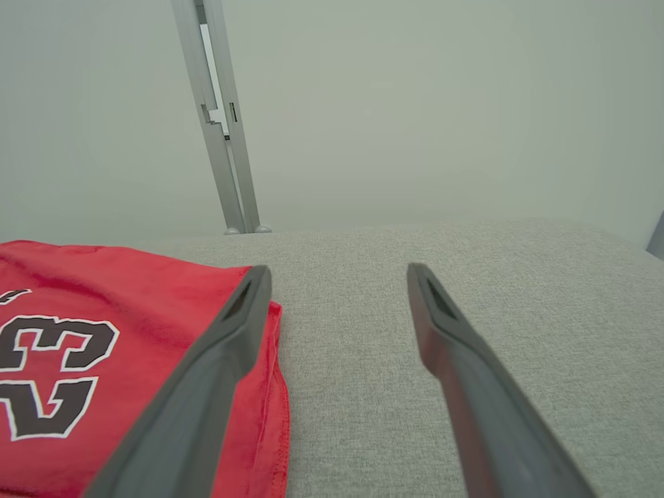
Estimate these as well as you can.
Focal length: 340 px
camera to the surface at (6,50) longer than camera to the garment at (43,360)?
Yes
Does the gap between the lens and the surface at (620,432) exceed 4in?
Yes
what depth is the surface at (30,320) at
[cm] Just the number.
23.4
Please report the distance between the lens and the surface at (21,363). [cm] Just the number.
21.8
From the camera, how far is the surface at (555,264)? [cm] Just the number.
34.6
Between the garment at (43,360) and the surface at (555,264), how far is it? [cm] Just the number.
44.2
